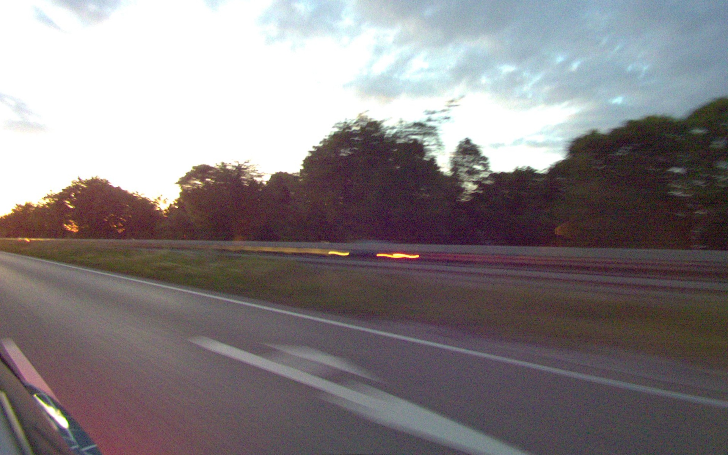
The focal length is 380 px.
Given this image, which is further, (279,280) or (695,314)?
(279,280)

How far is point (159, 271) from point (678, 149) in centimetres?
3573

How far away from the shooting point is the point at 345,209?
90.6ft

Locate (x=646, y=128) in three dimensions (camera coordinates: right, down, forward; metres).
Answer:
(22.45, -7.39, 29.44)

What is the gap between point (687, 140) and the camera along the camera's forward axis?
94.3ft

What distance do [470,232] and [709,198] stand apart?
15.4 metres

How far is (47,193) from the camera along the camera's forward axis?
78.3 meters

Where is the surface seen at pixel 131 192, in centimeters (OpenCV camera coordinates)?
(-3609, -526, 6026)

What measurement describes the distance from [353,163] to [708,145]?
26051 mm

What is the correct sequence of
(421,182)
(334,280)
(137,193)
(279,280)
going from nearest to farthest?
(334,280) → (279,280) → (421,182) → (137,193)

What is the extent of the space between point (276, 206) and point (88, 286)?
2470 cm

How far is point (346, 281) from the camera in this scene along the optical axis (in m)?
9.70

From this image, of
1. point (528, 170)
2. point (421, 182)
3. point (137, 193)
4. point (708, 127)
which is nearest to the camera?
point (421, 182)

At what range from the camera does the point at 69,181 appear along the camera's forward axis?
7102 centimetres

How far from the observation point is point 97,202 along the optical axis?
195 feet

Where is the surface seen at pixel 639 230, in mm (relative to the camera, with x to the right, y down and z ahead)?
(12750, 200, 17157)

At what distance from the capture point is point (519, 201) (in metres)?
35.2

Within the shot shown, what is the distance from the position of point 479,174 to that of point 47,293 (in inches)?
1168

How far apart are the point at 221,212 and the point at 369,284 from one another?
37.4m

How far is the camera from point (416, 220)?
91.3 feet

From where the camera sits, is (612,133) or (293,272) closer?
(293,272)

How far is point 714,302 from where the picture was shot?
560 cm

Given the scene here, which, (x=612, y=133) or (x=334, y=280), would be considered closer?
(x=334, y=280)
